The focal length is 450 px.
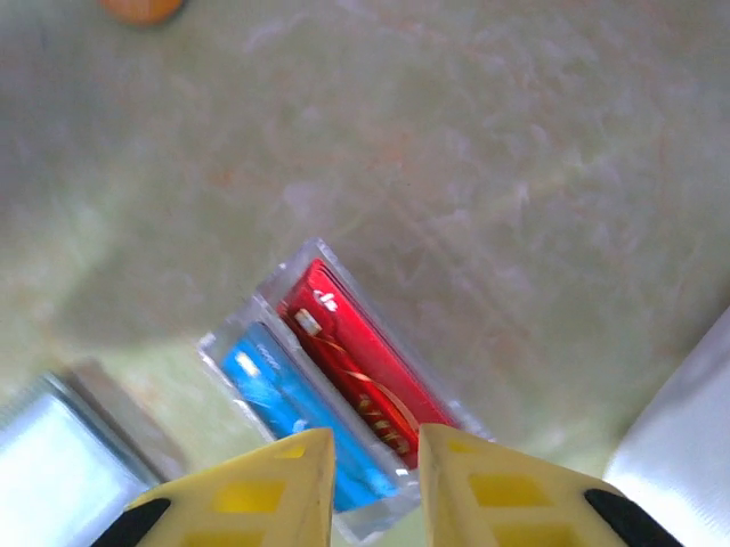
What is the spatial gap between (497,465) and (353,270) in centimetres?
16.4

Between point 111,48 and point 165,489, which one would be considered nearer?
point 165,489

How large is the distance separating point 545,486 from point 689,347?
211 millimetres

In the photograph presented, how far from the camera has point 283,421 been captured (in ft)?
0.641

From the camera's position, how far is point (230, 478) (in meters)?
0.070

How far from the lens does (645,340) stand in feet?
0.737

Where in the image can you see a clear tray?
(257, 300)

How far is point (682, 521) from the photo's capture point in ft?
0.537

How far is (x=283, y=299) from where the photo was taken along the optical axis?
18.2 centimetres

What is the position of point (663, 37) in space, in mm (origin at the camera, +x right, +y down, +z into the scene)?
(166, -133, 247)

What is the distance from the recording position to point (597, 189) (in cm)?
23.6

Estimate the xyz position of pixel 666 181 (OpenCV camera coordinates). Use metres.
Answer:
(0.160, -0.050, 0.236)

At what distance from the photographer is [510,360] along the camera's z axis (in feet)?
0.734

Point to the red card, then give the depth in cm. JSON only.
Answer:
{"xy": [359, 370], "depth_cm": 17.7}

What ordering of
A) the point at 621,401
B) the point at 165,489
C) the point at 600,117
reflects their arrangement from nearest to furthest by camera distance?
the point at 165,489 → the point at 621,401 → the point at 600,117

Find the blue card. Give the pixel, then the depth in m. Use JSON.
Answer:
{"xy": [285, 399], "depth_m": 0.187}

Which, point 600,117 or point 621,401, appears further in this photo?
point 600,117

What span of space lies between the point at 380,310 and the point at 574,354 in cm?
10.1

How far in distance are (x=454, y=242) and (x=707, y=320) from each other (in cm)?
13.6

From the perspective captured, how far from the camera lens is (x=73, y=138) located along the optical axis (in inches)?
9.44
